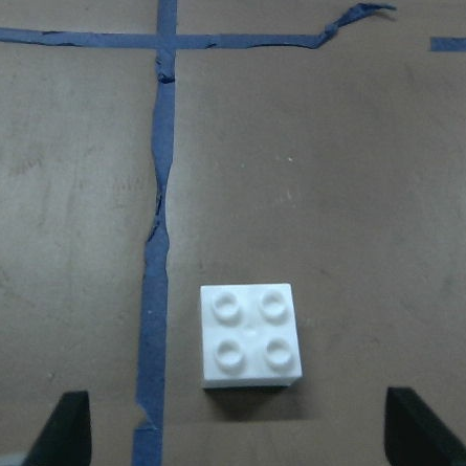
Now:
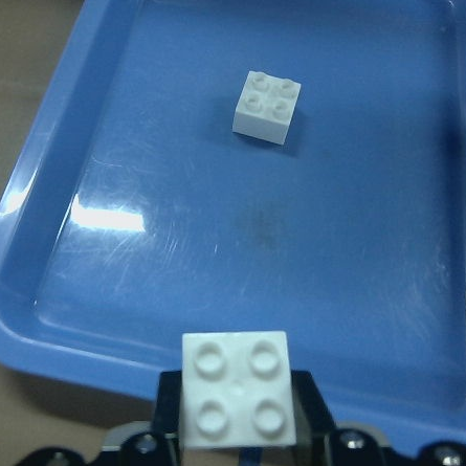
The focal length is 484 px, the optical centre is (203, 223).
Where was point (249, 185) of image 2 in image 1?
out of view
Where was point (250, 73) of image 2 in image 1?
out of view
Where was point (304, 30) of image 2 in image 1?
out of view
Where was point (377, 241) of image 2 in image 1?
out of view
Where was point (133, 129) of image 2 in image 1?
out of view
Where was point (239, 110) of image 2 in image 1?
out of view
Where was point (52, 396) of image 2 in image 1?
out of view
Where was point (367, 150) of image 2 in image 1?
out of view
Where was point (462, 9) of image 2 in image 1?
out of view
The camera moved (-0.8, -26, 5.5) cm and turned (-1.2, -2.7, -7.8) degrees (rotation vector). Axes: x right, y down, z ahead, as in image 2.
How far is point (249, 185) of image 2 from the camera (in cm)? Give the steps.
Same point in image 1: out of view, so can't triangulate
Estimated depth ≈ 27.6 cm
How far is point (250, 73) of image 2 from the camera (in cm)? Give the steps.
Same point in image 1: out of view, so can't triangulate
Estimated depth ≈ 28.6 cm
